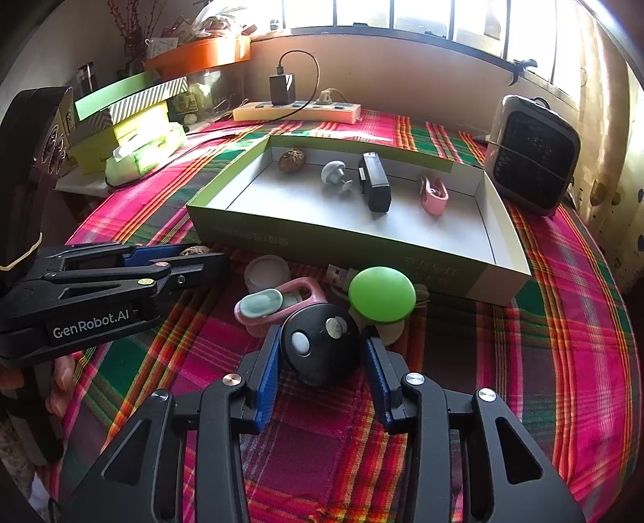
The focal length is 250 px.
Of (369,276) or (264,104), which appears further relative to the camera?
(264,104)

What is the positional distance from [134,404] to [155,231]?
0.161m

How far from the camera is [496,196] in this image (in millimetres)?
172

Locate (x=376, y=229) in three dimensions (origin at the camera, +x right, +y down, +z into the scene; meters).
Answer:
(0.044, -0.032, 0.189)

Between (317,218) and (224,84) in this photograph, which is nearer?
(317,218)

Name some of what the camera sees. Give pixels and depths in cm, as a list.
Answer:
- translucent round lid (265, 274): 14.0 cm
- USB plug (338, 276): 14.1 cm
- green-capped mushroom toy (381, 294): 11.6 cm
- pink-and-teal clip (273, 304): 12.2 cm

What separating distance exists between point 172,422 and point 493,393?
0.347 feet

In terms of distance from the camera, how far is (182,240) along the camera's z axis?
0.187m

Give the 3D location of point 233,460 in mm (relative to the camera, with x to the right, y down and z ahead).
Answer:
(-22, 48, 46)

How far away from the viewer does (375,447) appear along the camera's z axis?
0.094 metres

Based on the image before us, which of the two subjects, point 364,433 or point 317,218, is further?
point 317,218

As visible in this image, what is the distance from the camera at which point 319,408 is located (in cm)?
10.8

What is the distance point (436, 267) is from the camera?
0.133 metres

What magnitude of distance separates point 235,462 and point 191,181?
294 millimetres

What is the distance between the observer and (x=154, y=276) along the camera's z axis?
9.5cm

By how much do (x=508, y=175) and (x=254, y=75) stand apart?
0.646 m

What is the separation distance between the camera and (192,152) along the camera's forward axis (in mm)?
320

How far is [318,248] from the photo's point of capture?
5.88 inches
